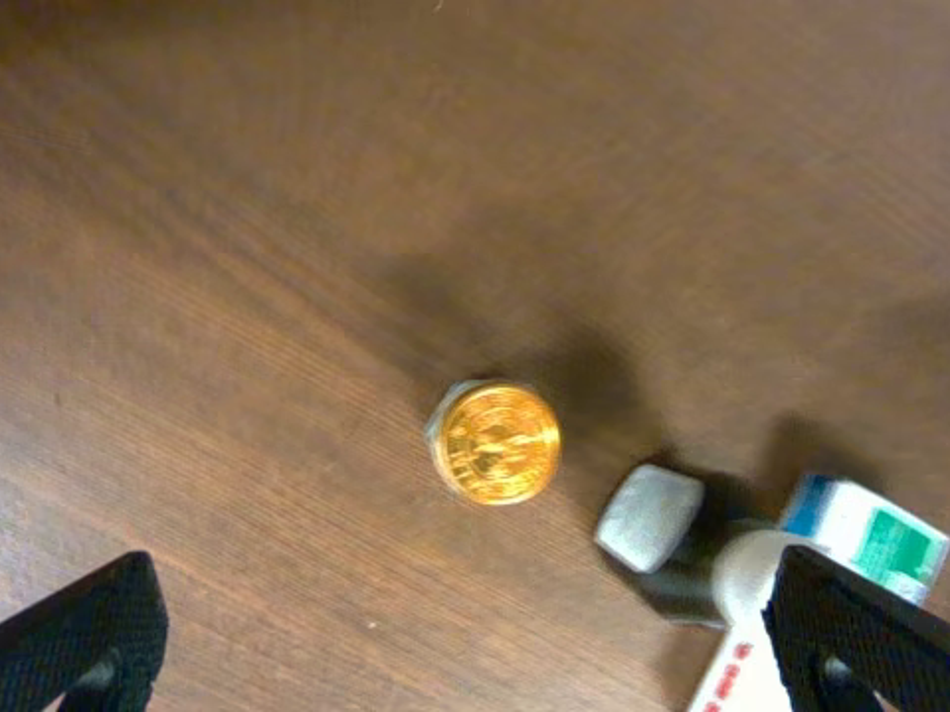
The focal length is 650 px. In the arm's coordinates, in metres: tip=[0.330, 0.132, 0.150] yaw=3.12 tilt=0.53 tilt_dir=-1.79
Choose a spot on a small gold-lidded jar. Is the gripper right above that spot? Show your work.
Small gold-lidded jar: pixel (495, 424)
Going straight down, the gripper lands at: (424, 468)
Offset right in the picture ≈ 0.021 m
Offset up in the picture ≈ 0.020 m
Picture right, in the arm's axes = (cos(yaw), sin(yaw)) = (cos(3.12), sin(3.12)) = (-1.000, 0.022)
Picture up, in the arm's axes = (-sin(yaw), cos(yaw)) = (-0.022, -1.000)
Move = offset right · picture right + offset up · picture up = 0.021 · (-1.000, 0.022) + 0.020 · (-0.022, -1.000) = (-0.021, -0.020) m
New position = tip + move = (0.330, 0.132) + (-0.021, -0.020) = (0.309, 0.112) m
Distance to move = √((-0.021)² + (-0.020)²) = 0.029 m
Lined up (within 0.02 m)? 0.029 ≥ 0.02, so no
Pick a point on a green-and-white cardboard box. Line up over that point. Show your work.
Green-and-white cardboard box: pixel (869, 533)
Going straight down, the gripper lands at: (424, 468)
Offset right in the picture ≈ 0.172 m
Offset up in the picture ≈ -0.022 m
Picture right, in the arm's axes = (cos(yaw), sin(yaw)) = (cos(3.12), sin(3.12)) = (-1.000, 0.022)
Picture up, in the arm's axes = (-sin(yaw), cos(yaw)) = (-0.022, -1.000)
Move = offset right · picture right + offset up · picture up = 0.172 · (-1.000, 0.022) + (-0.022) · (-0.022, -1.000) = (-0.172, 0.026) m
New position = tip + move = (0.330, 0.132) + (-0.172, 0.026) = (0.158, 0.158) m
Distance to move = √((-0.172)² + 0.026²) = 0.174 m
Already lined up (within 0.02 m)? 0.174 ≥ 0.02, so no
